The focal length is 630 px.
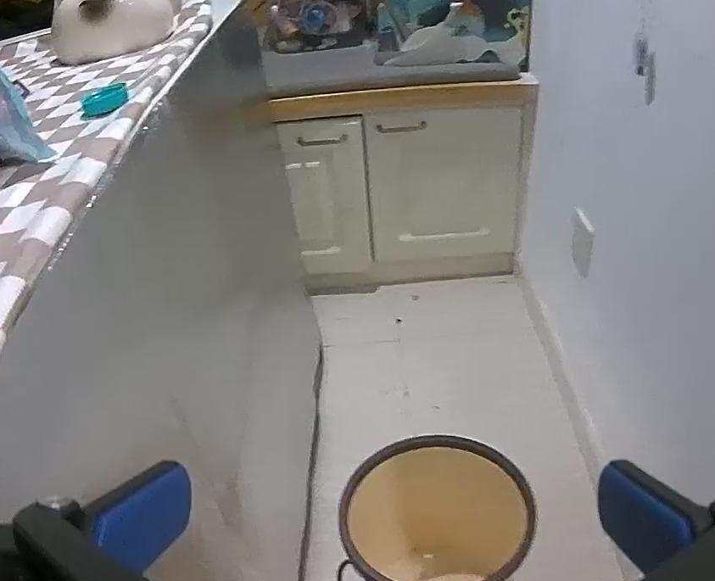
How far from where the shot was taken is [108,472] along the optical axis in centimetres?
38.0

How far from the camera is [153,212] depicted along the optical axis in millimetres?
532

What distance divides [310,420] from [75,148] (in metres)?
0.79

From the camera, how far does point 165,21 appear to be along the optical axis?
0.80 meters

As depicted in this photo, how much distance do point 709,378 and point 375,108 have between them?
0.89 m

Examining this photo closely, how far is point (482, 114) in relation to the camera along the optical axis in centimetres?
131.4

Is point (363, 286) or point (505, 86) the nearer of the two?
point (505, 86)

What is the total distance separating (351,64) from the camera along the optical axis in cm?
133.4

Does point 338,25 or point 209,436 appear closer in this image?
point 209,436

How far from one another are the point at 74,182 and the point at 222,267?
0.33 meters

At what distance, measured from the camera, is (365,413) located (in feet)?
4.13

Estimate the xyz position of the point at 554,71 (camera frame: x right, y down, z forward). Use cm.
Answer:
(37.7, -42.9, 113.6)

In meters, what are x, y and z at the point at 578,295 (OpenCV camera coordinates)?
(0.414, 0.008, 1.139)

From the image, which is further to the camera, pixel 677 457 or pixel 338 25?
pixel 338 25

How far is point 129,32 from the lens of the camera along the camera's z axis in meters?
0.77

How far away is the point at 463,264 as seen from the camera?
1.57 meters

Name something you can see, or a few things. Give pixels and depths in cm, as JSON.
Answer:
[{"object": "open yellow bin", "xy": [436, 522], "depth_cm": 94.1}]

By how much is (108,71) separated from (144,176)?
28.5 cm
